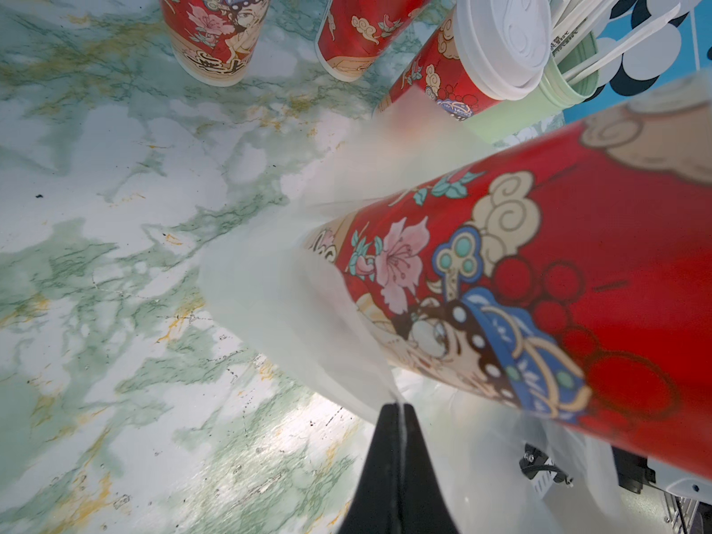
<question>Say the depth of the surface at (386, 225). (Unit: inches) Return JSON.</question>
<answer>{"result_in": 4.2}</answer>
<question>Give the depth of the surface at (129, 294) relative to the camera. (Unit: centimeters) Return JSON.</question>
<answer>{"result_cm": 25.1}</answer>
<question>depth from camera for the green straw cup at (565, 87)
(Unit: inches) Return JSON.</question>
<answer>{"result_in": 10.7}</answer>
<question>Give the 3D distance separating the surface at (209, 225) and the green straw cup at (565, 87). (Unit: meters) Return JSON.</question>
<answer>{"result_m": 0.361}</answer>
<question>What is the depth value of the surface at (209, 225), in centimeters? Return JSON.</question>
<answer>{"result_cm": 27.4}</answer>
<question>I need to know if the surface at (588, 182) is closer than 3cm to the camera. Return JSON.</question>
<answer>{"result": false}</answer>
